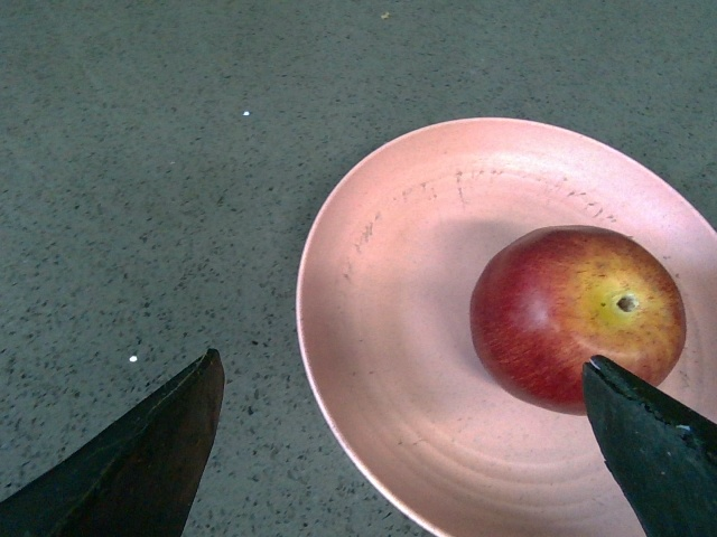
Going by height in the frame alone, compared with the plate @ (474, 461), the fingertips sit higher.
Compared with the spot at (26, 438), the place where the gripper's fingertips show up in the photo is higher.
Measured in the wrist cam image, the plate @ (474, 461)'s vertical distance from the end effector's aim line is 103 millimeters down.
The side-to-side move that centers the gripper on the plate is 44 millimeters right.
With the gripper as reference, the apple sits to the right.
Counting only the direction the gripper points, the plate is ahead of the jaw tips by 54 millimeters.
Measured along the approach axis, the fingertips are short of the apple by 60 millimeters.
